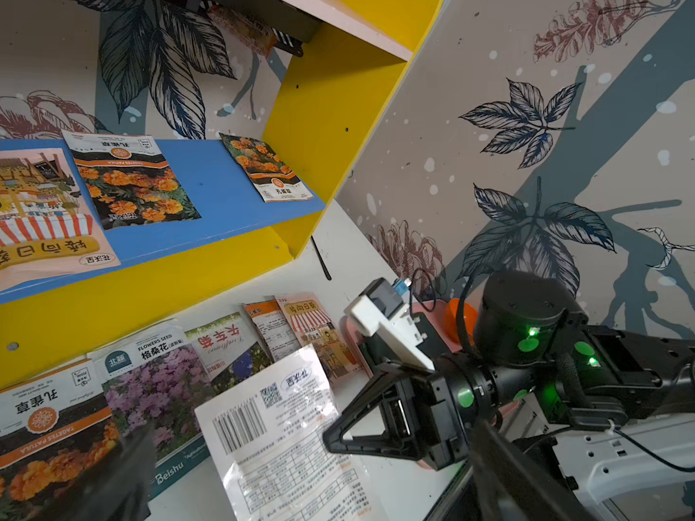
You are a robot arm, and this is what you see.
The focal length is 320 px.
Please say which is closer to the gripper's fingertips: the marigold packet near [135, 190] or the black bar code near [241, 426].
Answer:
the black bar code
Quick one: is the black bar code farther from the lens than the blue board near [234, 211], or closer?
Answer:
closer
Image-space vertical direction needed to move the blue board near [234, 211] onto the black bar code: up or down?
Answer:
down
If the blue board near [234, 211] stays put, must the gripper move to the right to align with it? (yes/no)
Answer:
no
